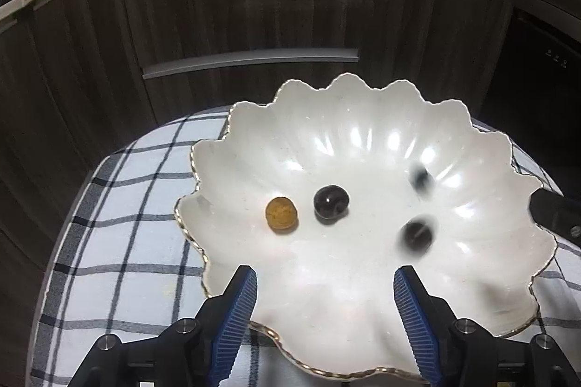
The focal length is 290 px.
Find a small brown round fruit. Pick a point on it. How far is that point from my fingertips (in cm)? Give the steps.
Where the fingertips would meet: at (323, 273), depth ≈ 13.1 cm
Small brown round fruit: at (280, 212), depth ≈ 21.3 cm
Forward = object depth - fingertip depth = 21.3 - 13.1 = 8.2 cm
Right of the fingertips ≈ -3.2 cm
Down from the fingertips ≈ -2.5 cm
Straight-line distance = √(forward² + right² + down²) = √(8.2² + (-3.2)² + (-2.5)²) = 9.2 cm
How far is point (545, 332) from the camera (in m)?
0.17
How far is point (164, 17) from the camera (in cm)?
50.1
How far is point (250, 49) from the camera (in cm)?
61.3
